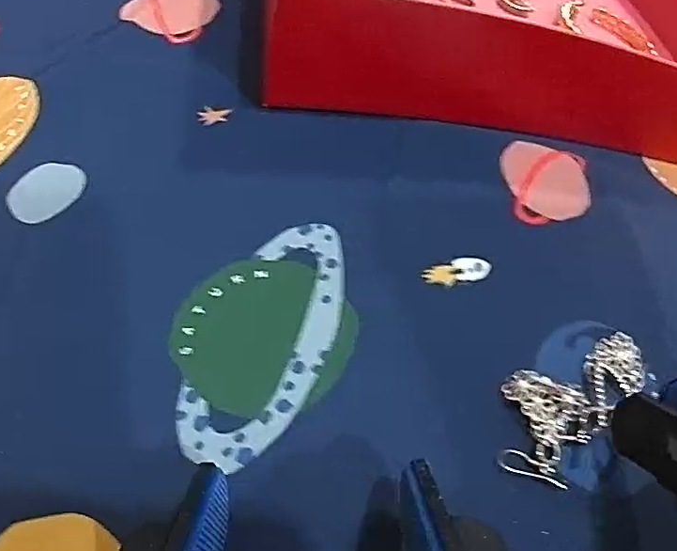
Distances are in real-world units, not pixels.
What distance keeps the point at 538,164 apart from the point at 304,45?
0.093 m

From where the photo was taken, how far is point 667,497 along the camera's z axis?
142mm

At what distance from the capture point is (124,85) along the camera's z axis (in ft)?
0.619

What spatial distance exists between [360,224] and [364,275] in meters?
0.018

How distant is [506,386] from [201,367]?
0.081m

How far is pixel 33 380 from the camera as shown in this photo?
127mm

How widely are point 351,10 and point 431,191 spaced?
6.2cm

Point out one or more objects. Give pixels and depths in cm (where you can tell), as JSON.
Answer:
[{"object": "red tray", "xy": [500, 86], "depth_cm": 18.8}, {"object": "gold bangle", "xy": [622, 25]}, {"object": "silver chain necklace", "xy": [579, 394]}]

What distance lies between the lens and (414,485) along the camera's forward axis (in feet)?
0.359

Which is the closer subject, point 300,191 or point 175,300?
point 175,300

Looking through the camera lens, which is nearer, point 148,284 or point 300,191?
point 148,284

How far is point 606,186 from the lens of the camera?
0.203 m

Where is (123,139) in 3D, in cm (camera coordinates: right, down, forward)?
(-6.9, -4.5, 17.4)

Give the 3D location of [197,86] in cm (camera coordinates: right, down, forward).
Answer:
(-4.9, -6.7, 19.3)

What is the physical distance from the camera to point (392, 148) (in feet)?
0.625

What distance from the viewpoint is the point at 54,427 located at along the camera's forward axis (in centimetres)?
12.3

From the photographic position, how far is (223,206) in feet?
0.545

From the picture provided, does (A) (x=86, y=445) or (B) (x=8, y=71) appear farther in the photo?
(B) (x=8, y=71)
